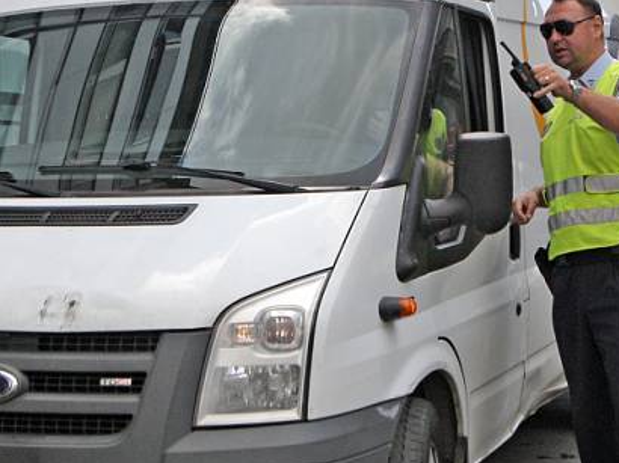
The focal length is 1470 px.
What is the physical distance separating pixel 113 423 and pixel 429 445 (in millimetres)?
1041

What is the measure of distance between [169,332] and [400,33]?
60.4 inches

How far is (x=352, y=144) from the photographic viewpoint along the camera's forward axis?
15.1 ft

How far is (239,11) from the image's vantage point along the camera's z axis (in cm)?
504

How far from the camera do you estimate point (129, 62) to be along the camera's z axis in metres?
4.96

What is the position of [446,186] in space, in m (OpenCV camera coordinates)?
(0.45, -0.15, 4.91)

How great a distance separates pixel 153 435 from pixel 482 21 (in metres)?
2.39

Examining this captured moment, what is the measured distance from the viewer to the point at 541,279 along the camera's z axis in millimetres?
6221

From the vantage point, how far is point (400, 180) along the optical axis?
4.51 metres

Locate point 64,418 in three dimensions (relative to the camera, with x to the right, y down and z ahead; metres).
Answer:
(-0.66, 0.50, 3.93)

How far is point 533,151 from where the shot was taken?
20.4ft

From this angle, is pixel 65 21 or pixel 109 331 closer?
pixel 109 331

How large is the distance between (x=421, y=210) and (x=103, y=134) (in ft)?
3.51

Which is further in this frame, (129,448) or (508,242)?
(508,242)

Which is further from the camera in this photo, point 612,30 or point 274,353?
point 612,30

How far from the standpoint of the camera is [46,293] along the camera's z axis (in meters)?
3.99

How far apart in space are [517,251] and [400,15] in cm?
129

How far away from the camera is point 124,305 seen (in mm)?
3925

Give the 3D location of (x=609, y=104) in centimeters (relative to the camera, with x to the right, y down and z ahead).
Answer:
(96, -41, 479)

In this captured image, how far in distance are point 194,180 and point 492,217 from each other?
3.11 feet

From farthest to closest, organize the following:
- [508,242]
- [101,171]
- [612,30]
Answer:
[612,30] > [508,242] > [101,171]

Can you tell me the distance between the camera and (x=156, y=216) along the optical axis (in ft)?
13.9

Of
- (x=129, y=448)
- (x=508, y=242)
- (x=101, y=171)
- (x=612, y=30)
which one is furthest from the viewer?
(x=612, y=30)
